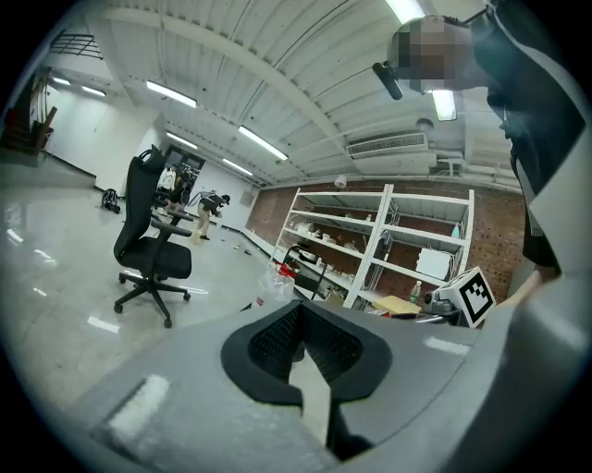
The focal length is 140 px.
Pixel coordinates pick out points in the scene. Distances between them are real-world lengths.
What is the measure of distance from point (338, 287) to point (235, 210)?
5.238 meters

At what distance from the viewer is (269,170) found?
4.862 meters

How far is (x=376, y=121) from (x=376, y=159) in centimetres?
58.2

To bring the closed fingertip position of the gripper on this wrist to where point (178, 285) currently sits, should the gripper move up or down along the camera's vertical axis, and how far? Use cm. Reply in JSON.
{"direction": "down", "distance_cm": 48.3}

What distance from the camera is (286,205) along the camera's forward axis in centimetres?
447.7

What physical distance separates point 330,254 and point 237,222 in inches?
186.79

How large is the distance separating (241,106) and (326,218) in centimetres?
269.3

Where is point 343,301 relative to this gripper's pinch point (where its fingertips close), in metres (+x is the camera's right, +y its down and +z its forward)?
(0.546, 0.796, 1.442)

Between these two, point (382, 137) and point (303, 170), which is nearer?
point (382, 137)

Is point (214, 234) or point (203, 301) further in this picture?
point (214, 234)

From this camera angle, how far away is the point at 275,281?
0.927 metres

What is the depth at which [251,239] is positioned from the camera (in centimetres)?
547.9

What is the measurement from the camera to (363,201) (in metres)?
2.077

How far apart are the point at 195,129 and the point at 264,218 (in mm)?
3883

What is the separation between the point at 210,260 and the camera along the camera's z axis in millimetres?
2101

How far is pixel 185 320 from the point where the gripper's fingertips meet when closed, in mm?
1241

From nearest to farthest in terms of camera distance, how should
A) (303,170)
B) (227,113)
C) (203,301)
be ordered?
(203,301)
(227,113)
(303,170)

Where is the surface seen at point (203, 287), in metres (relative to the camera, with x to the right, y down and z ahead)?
(-1.038, 0.611, 1.297)

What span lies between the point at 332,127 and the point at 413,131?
47.94 inches

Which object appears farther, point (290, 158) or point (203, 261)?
point (290, 158)

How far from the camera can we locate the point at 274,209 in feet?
16.248

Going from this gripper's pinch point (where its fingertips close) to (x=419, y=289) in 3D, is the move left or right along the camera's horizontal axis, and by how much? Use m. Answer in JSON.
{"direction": "right", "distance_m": 0.864}

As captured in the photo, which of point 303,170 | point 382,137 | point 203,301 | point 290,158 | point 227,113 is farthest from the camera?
point 303,170

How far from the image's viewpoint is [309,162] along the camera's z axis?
3411 mm

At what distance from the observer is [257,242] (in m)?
4.952

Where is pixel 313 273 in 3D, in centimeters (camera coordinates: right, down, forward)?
(28.9, 80.5, 260.5)

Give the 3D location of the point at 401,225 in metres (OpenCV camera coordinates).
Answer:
(1.561, -0.093, 1.821)
